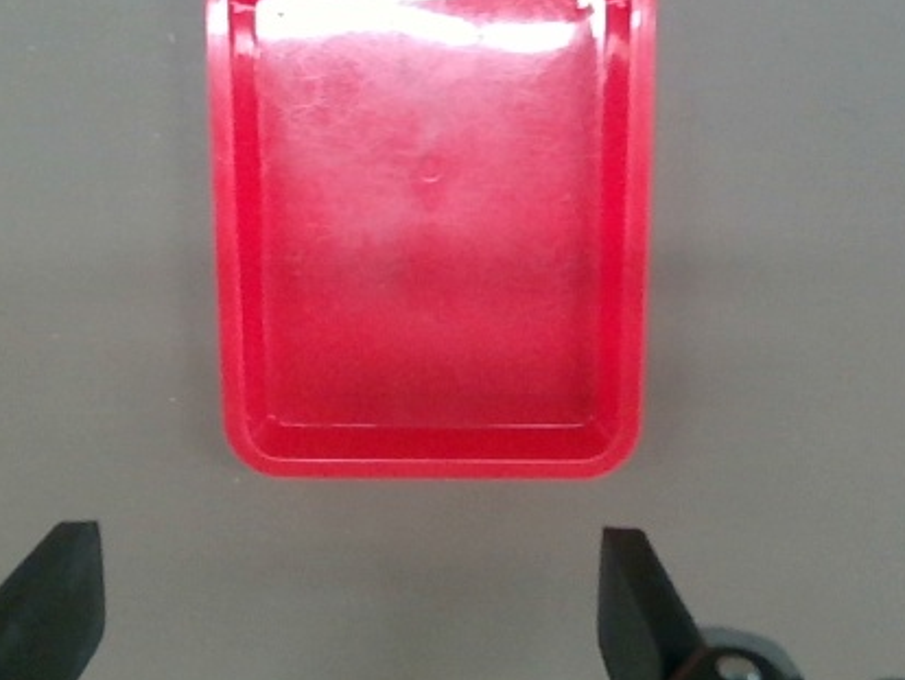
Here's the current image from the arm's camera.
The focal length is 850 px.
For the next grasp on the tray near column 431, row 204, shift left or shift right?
right
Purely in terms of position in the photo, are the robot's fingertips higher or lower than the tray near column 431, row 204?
lower
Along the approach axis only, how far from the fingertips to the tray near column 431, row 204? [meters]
roughly 0.385 m
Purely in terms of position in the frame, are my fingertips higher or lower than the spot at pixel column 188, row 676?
higher
